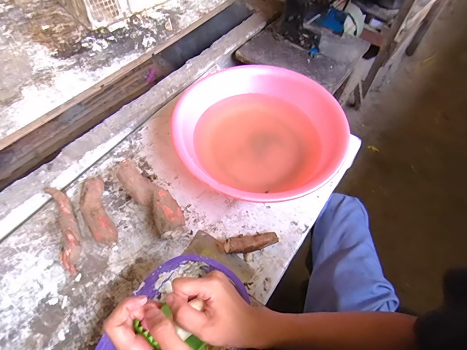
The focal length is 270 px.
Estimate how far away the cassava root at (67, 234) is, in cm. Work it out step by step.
Edges: (56, 188), (76, 274)
True span ~ 19.8 cm
Apparent span = sqrt((76 - 56)**2 + (274 - 188)**2) = 88 px
Distance = focal length * true span / apparent span = 270 * 19.8 / 88 = 60.8 cm
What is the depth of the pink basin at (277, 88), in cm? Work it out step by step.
Edges: (170, 130), (350, 130)
True span ~ 45.5 cm
Apparent span = 350 - 170 = 180 px
Distance = focal length * true span / apparent span = 270 * 45.5 / 180 = 68.2 cm
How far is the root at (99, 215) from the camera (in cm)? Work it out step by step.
Edges: (88, 178), (107, 245)
True span ~ 15.8 cm
Apparent span = sqrt((107 - 88)**2 + (245 - 178)**2) = 70 px
Distance = focal length * true span / apparent span = 270 * 15.8 / 70 = 60.9 cm
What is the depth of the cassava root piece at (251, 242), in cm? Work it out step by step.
Edges: (223, 246), (278, 240)
True span ~ 12.1 cm
Apparent span = sqrt((278 - 223)**2 + (246 - 240)**2) = 55 px
Distance = focal length * true span / apparent span = 270 * 12.1 / 55 = 59.4 cm
